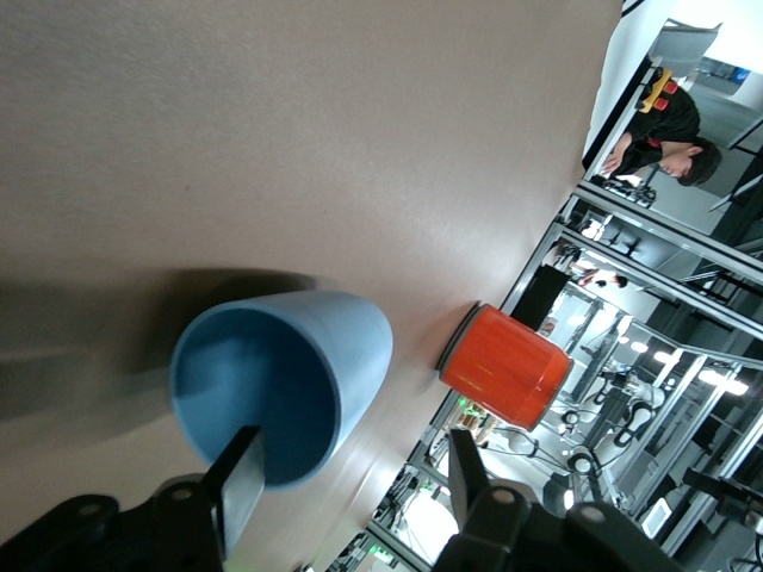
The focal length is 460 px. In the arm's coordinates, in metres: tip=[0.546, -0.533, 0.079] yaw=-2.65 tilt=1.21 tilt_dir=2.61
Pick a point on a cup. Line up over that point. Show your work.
Cup: at (299, 381)
Going straight down, the gripper lands at: (206, 352)
Offset right in the image ≈ 0.020 m
Offset up in the image ≈ -0.041 m
Image right, in the arm's axes = (cos(yaw), sin(yaw)) = (cos(-2.65), sin(-2.65)) = (-0.882, -0.472)
Image up, in the arm's axes = (-sin(yaw), cos(yaw)) = (0.472, -0.882)
Move = offset right × image right + offset up × image up = 0.020 × (-0.882, -0.472) + (-0.041) × (0.472, -0.882) = (-0.037, 0.027) m
Goal = tip + move = (0.546, -0.533) + (-0.037, 0.027) = (0.509, -0.506) m
Distance to move = √((-0.037)² + 0.027²) = 0.046 m
Lined up before moving (within 0.02 m)? 0.046 ≥ 0.02, so no
